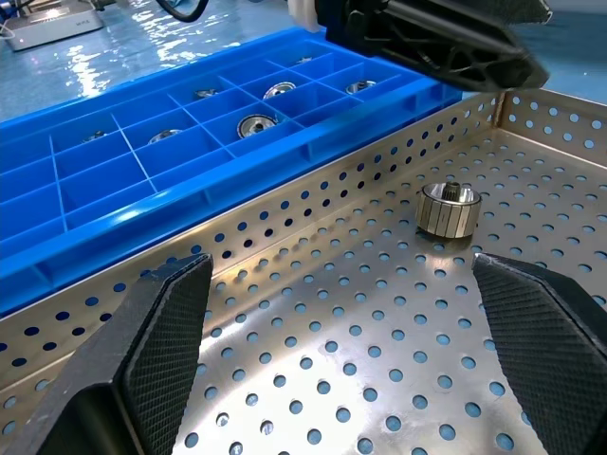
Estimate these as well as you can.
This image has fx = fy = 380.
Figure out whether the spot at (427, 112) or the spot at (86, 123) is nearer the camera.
the spot at (427, 112)

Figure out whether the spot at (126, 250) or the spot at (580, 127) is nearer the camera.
the spot at (126, 250)

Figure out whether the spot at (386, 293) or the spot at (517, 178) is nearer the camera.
the spot at (386, 293)

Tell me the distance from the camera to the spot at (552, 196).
24.3 cm

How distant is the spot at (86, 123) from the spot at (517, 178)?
37.2 cm

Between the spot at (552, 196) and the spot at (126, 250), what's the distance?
26.5 cm

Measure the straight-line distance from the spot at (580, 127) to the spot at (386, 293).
19.1 cm

